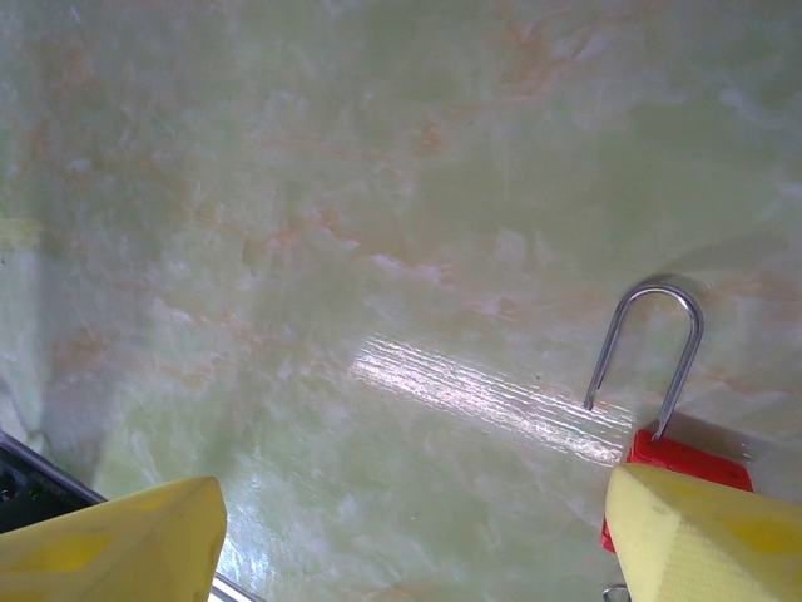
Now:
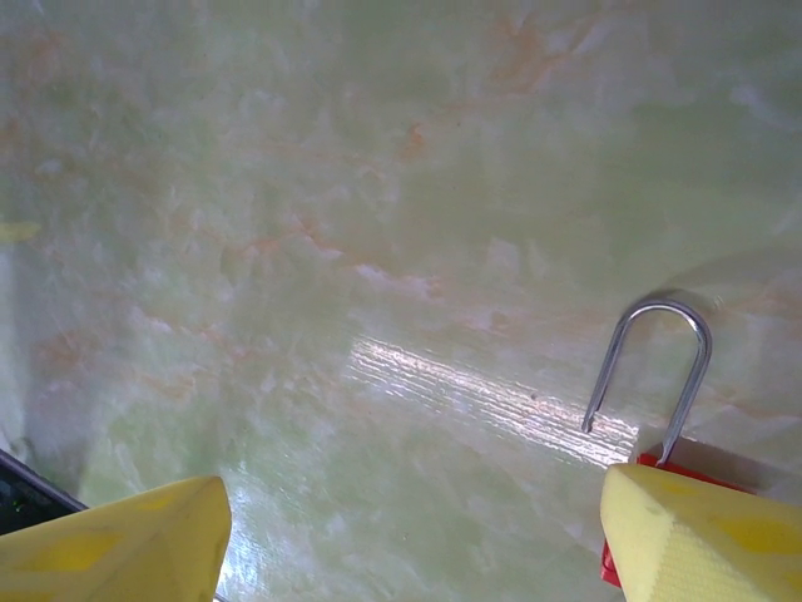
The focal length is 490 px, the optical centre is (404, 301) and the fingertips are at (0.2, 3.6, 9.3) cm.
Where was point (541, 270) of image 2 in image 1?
[546, 257]
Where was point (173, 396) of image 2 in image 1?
[191, 384]
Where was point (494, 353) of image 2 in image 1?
[502, 336]
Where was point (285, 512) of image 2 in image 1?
[297, 496]
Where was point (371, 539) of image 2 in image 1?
[381, 520]
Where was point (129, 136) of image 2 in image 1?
[158, 134]
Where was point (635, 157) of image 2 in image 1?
[632, 153]
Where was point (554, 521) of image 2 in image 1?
[557, 497]
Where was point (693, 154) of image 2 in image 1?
[686, 150]
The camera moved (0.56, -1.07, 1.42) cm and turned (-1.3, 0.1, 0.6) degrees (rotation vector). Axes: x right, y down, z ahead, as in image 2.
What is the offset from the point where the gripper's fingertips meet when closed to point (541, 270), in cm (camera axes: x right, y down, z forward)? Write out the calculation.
Match in image 1: (546, 257)
Lens distortion: small
With the camera's turn undone = (546, 257) rotated by (1.3, -0.1, -0.6) degrees = (545, 244)
Parallax in y = 244 - 270 = -26 px
Pixels from centre = 244 - 301 = -57 px
Depth = (focal length * move down - pixels from centre * move ahead) / parallax = (490 * (-1.07) - (-57) * 1.42) / (-26) = (-524.3 - (-80.94)) / (-26) = -443.36 / (-26) = 17.1 cm
Right of the camera = (x - centre x) * depth / focal length = (541 - 404) * 17.1 / 490 = 4.8 cm
Down from the camera = (y - centre y) * depth / focal length = (270 - 301) * 17.1 / 490 = -1.1 cm
From the fingertips = (right, down, depth) - fingertips = (4.8, -1.1, 17.1) - (0.2, 3.6, 9.3) = (4.6, -4.7, 7.8) cm
Is that point where the fingertips would close? no
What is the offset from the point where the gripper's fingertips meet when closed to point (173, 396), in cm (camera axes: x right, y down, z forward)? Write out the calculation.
Match in image 1: (191, 384)
Lens distortion: small
With the camera's turn undone = (191, 384) rotated by (1.3, -0.1, -0.6) degrees = (192, 375)
Parallax in y = 375 - 396 = -21 px
Pixels from centre = 375 - 301 = 74 px
Depth = (focal length * move down - pixels from centre * move ahead) / parallax = (490 * (-1.07) - 74 * 1.42) / (-21) = (-524.3 - 105.08) / (-21) = -629.38 / (-21) = 30.0 cm
Right of the camera ≈ -14.3 cm
Down from the camera ≈ 5.9 cm
From the fingertips = (right, down, depth) - fingertips = (-14.3, 5.9, 30.0) - (0.2, 3.6, 9.3) = (-14.5, 2.3, 20.7) cm
Is that point where the fingertips would close? no
